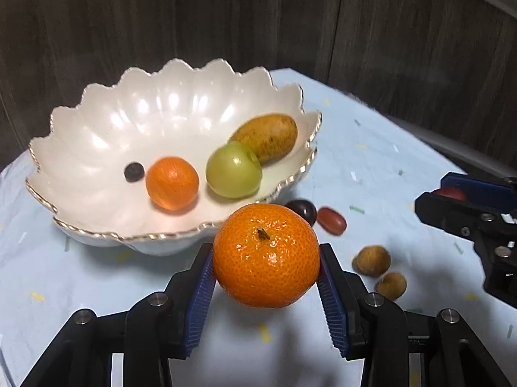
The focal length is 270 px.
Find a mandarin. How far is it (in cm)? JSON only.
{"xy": [267, 258], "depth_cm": 9.2}
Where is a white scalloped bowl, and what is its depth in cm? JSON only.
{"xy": [181, 110], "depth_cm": 32.2}
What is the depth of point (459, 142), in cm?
44.5
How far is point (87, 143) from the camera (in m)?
0.243
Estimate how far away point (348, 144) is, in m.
0.315
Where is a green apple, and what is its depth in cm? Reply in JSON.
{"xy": [233, 168], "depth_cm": 20.5}
